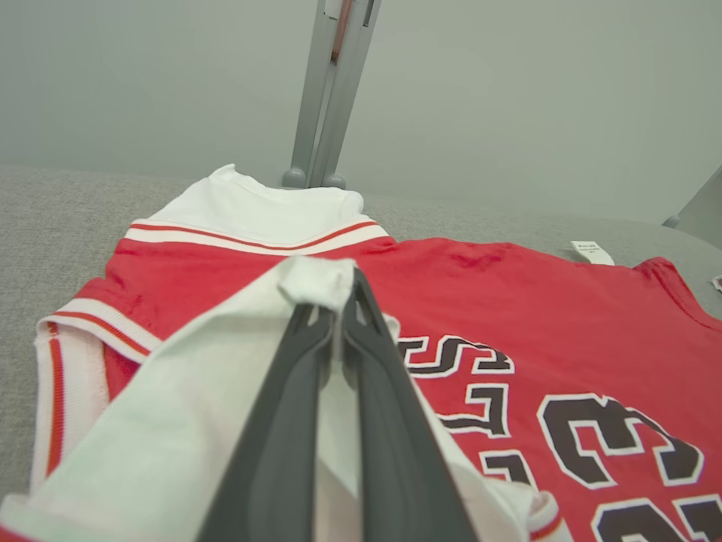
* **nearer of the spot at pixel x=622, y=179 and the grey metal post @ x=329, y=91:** the grey metal post @ x=329, y=91
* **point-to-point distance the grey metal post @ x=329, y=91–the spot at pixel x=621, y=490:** 539 mm
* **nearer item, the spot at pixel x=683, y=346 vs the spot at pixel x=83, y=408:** the spot at pixel x=83, y=408
